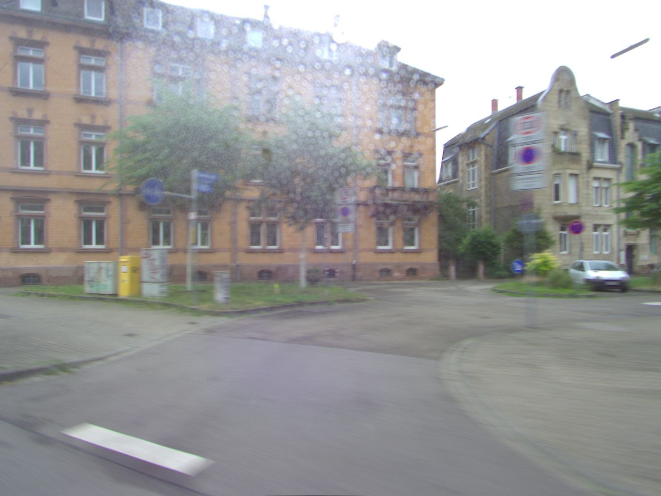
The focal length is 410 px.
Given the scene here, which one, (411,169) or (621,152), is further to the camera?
(621,152)

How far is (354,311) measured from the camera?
11.6m

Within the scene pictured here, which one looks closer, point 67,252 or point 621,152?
point 67,252

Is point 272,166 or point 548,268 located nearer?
point 272,166

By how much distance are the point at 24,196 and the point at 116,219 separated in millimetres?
4133

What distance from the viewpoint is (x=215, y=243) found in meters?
22.3

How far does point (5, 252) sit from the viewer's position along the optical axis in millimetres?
18818

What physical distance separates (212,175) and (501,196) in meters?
29.4

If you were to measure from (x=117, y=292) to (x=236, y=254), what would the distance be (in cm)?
1002

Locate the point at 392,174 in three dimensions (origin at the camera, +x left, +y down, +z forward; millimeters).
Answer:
(-3989, -4539, 26487)

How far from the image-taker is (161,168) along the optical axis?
12406mm

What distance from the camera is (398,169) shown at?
26.6 m

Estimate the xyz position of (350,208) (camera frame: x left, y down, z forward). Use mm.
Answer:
(-677, -1320, 14318)

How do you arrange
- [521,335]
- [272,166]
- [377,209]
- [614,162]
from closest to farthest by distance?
[521,335]
[272,166]
[377,209]
[614,162]

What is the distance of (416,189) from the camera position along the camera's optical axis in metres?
25.9

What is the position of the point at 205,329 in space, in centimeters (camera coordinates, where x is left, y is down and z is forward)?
(261, 164, 835)

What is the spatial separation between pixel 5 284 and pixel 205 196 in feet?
41.9

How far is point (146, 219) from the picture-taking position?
21.0m

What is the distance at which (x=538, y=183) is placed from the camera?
28.4 ft

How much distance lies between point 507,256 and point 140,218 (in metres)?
27.8

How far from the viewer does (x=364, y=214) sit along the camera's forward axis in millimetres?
25632

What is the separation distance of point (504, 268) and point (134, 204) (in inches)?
1065

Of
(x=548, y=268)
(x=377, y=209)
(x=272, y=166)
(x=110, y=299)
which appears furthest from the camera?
(x=377, y=209)
